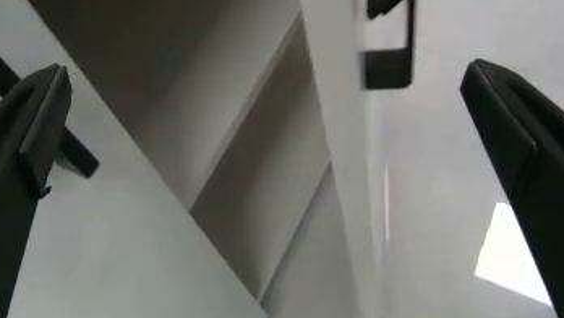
Prompt: Can you tell how far pixel column 226, row 189 is from the camera, in centimetres? Round it. Say it as you would aloud.
Response: Seventy-eight centimetres.

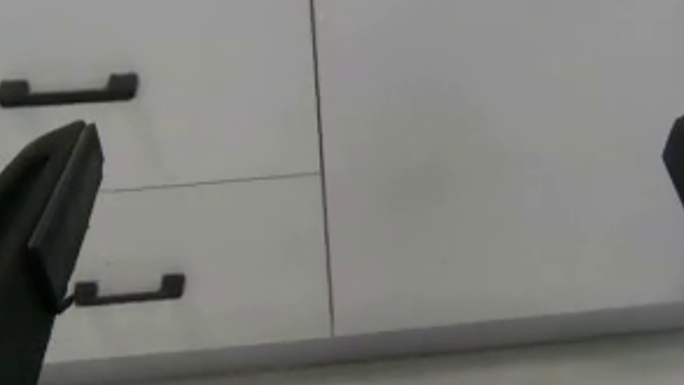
Prompt: Can you tell how far pixel column 645, row 204 is from the camera, in centimetres? Round it. Say it as you would aloud.
Response: Seventy centimetres.

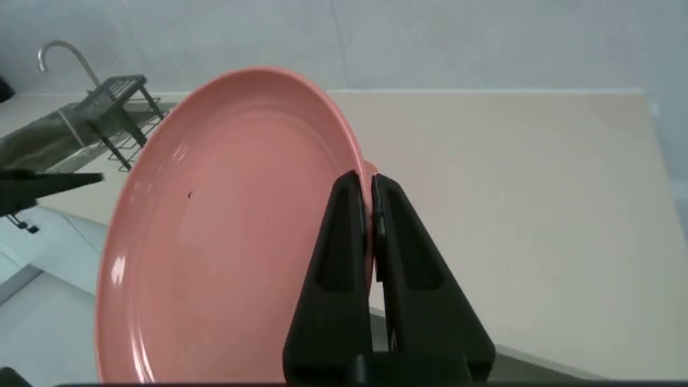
Prompt: Can you tell how far pixel column 205, row 92 is from the camera, in centimetres? Round it. Say it as you would aloud.
Response: Eighteen centimetres.

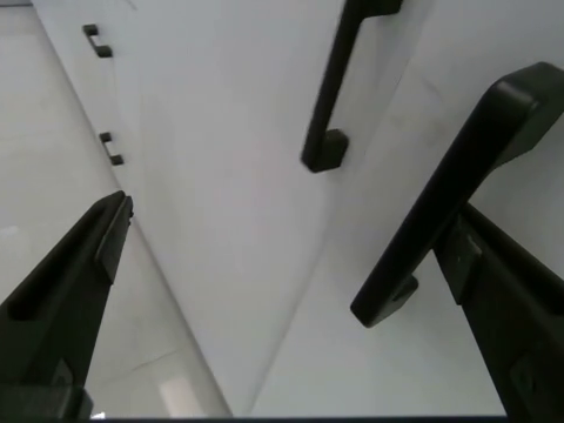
Prompt: Can you tell how far pixel column 261, row 44 is from the camera, in centimetres? Round it. Say it as you would aloud.
Response: Twenty-two centimetres.

